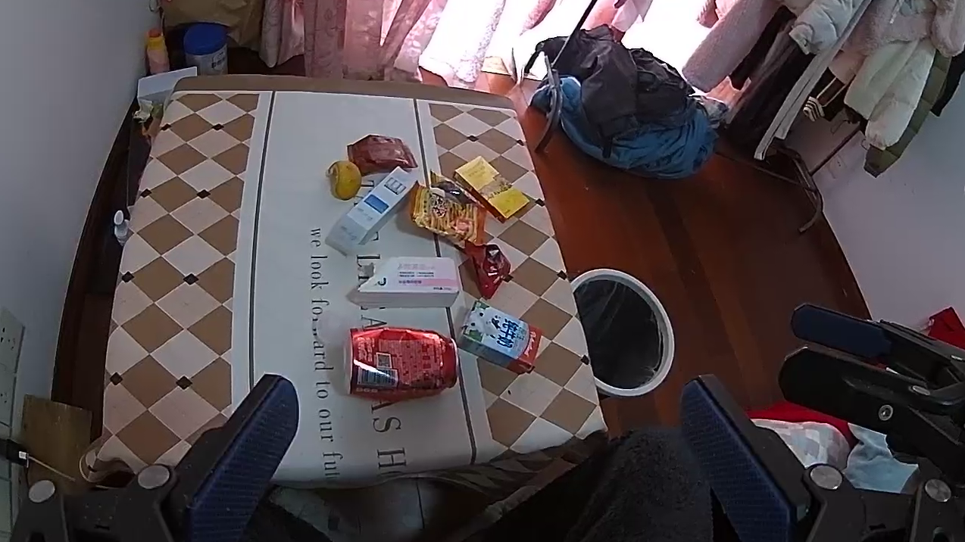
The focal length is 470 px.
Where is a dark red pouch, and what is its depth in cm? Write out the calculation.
Position in the image: (382, 151)
Endpoints: (347, 157), (409, 149)
Size in pixels = sqrt((409 - 347)^2 + (157 - 149)^2) = 63 px
Physical size ≈ 8.6 cm
Distance = focal length * physical size / size in pixels = 470 * 8.6 / 63 = 64.2 cm
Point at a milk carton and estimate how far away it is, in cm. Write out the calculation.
Position in the image: (501, 346)
Endpoints: (463, 322), (536, 355)
Size in pixels = sqrt((536 - 463)^2 + (355 - 322)^2) = 80 px
Physical size ≈ 9.1 cm
Distance = focal length * physical size / size in pixels = 470 * 9.1 / 80 = 53.5 cm
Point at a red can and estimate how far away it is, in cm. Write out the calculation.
Position in the image: (404, 361)
Endpoints: (403, 327), (403, 400)
Size in pixels = 400 - 327 = 73 px
Physical size ≈ 7.2 cm
Distance = focal length * physical size / size in pixels = 470 * 7.2 / 73 = 46.4 cm
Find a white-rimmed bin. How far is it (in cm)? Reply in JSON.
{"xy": [666, 334], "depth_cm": 84.3}
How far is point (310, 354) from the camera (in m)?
0.454
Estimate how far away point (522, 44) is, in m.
1.444
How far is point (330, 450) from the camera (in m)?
0.408
